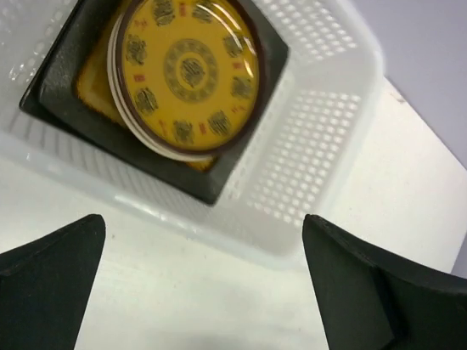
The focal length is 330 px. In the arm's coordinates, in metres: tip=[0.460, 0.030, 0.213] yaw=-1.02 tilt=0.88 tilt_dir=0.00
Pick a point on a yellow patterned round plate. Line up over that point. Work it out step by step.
Yellow patterned round plate: pixel (187, 65)
Going straight down, the gripper lands at: (126, 185)
Error right in the image ≈ 0.068 m
Error up in the image ≈ 0.095 m
Image right, in the arm's axes = (cos(yaw), sin(yaw)) = (cos(-1.02), sin(-1.02)) = (0.523, -0.852)
Image up, in the arm's axes = (-sin(yaw), cos(yaw)) = (0.852, 0.523)
Move = error right × image right + error up × image up = 0.068 × (0.523, -0.852) + 0.095 × (0.852, 0.523) = (0.117, -0.008) m
New position = tip + move = (0.460, 0.030) + (0.117, -0.008) = (0.577, 0.022) m
Length of the move = √(0.117² + (-0.008)²) = 0.117 m
Already lined up (within 0.02 m)? 0.117 ≥ 0.02, so no
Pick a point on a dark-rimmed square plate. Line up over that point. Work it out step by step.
Dark-rimmed square plate: pixel (69, 81)
Going straight down, the gripper lands at: (126, 185)
Error right in the image ≈ -0.027 m
Error up in the image ≈ 0.079 m
Image right, in the arm's axes = (cos(yaw), sin(yaw)) = (cos(-1.02), sin(-1.02)) = (0.523, -0.852)
Image up, in the arm's axes = (-sin(yaw), cos(yaw)) = (0.852, 0.523)
Move = error right × image right + error up × image up = -0.027 × (0.523, -0.852) + 0.079 × (0.852, 0.523) = (0.053, 0.064) m
New position = tip + move = (0.460, 0.030) + (0.053, 0.064) = (0.513, 0.094) m
Length of the move = √(0.053² + 0.064²) = 0.083 m
Already lined up (within 0.02 m)? 0.083 ≥ 0.02, so no
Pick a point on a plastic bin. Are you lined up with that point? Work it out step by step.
Plastic bin: pixel (306, 171)
Going straight down, the gripper lands at: (126, 185)
Error right in the image ≈ 0.210 m
Error up in the image ≈ -0.008 m (measured in the arm's xy plane; from this camera angle, the point appears above the landing spot)
Image right, in the arm's axes = (cos(yaw), sin(yaw)) = (cos(-1.02), sin(-1.02)) = (0.523, -0.852)
Image up, in the arm's axes = (-sin(yaw), cos(yaw)) = (0.852, 0.523)
Move = error right × image right + error up × image up = 0.210 × (0.523, -0.852) + (-0.008) × (0.852, 0.523) = (0.103, -0.183) m
New position = tip + move = (0.460, 0.030) + (0.103, -0.183) = (0.563, -0.153) m
Length of the move = √(0.103² + (-0.183)²) = 0.210 m
Lined up (within 0.02 m)? 0.210 ≥ 0.02, so no
